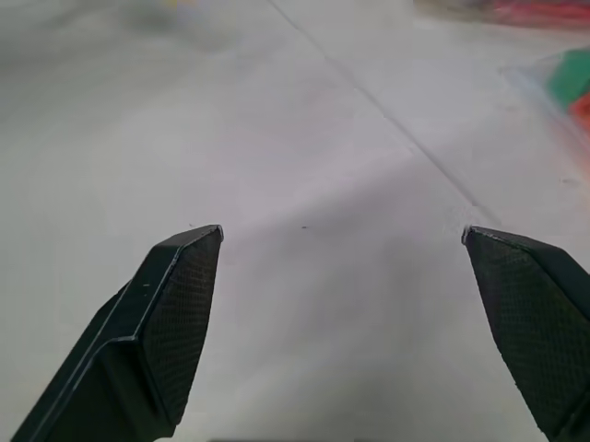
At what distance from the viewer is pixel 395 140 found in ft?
0.900

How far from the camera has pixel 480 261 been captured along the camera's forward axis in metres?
0.094

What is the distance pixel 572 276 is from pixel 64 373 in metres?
0.088

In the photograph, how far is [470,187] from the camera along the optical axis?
0.254 metres

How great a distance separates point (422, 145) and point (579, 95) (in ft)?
0.429

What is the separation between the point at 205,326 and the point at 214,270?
1.5 centimetres

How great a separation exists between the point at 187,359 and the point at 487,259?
0.075 m

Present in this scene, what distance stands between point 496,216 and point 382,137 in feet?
0.318

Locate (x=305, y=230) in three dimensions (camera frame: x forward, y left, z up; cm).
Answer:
(20.9, -0.9, -0.6)

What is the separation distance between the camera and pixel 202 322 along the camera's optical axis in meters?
0.085

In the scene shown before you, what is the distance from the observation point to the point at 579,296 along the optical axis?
6.2cm

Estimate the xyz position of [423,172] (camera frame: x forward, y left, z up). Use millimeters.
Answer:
(258, -95, 34)

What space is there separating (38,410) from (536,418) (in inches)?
3.44

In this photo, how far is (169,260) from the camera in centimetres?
7.2

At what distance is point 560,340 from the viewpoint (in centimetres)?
6.4

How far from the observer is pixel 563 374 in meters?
0.063

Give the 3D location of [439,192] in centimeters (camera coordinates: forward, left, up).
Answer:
(24.7, -10.1, 1.9)

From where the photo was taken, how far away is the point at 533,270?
2.82 inches
